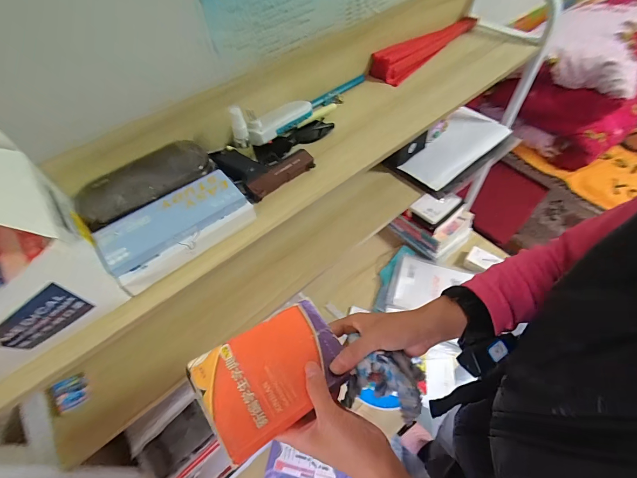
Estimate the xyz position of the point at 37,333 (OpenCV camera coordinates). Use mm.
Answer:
(-268, 90, 300)

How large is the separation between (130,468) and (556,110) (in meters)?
1.563

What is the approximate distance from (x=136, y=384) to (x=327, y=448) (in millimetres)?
404

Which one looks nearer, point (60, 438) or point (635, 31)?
point (60, 438)

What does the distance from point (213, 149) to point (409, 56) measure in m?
0.429

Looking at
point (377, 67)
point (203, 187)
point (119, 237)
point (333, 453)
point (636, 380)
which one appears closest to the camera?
point (636, 380)

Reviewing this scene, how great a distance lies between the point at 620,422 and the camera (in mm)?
188

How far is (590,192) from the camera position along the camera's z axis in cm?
122.6

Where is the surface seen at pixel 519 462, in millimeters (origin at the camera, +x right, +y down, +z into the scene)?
(162, 181, 254)

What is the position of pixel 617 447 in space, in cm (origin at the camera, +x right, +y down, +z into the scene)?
(17.6, 12.3, 18.5)

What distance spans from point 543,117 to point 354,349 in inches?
48.39

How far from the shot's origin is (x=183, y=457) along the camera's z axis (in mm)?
645

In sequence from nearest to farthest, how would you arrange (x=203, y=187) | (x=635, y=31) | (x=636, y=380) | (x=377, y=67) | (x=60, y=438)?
(x=636, y=380)
(x=203, y=187)
(x=60, y=438)
(x=377, y=67)
(x=635, y=31)

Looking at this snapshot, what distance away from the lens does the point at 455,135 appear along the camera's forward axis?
2.621 ft

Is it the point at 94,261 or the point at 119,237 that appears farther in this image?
the point at 119,237

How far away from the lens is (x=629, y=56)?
1007mm

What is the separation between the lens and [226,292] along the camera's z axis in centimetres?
60.8

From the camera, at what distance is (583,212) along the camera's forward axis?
1237mm

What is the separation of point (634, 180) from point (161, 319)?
1.635m

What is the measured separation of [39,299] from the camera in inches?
11.08

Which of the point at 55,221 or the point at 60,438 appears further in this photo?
the point at 60,438

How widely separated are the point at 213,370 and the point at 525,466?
277 mm

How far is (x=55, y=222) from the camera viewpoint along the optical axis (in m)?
0.299
